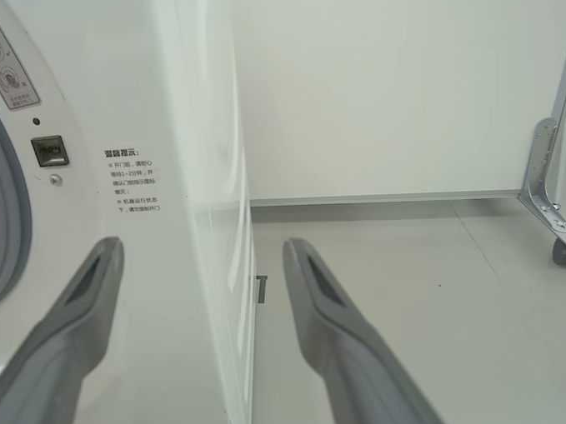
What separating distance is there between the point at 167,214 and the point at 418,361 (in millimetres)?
553

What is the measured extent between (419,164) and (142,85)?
812 mm

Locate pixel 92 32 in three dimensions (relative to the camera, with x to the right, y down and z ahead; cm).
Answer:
(-10.2, -9.8, 21.1)

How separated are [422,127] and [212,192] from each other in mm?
679

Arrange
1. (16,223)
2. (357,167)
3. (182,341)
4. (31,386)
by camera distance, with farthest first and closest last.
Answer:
(357,167) → (182,341) → (16,223) → (31,386)

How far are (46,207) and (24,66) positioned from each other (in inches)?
3.93

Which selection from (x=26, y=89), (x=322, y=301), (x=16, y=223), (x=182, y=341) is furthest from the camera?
(x=182, y=341)

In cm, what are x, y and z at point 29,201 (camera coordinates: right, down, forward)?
(-18.8, -1.0, 27.4)

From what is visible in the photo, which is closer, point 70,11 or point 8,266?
point 70,11

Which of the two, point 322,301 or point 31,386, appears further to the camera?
point 322,301

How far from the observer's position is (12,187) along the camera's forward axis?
264 mm

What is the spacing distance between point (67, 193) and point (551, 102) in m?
0.927

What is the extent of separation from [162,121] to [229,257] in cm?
22.3

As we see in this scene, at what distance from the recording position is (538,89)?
2.934 feet

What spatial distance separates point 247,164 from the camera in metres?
0.936

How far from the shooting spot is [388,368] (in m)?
0.077

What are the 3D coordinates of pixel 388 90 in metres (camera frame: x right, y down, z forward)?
(0.192, -0.234, 0.876)

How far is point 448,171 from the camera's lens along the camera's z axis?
3.173 ft

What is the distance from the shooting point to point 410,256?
0.923 meters

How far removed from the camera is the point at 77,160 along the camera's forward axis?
0.842 feet

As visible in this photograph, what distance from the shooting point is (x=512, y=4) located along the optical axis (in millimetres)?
818

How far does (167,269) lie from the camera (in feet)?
0.935

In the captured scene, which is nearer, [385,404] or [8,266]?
[385,404]
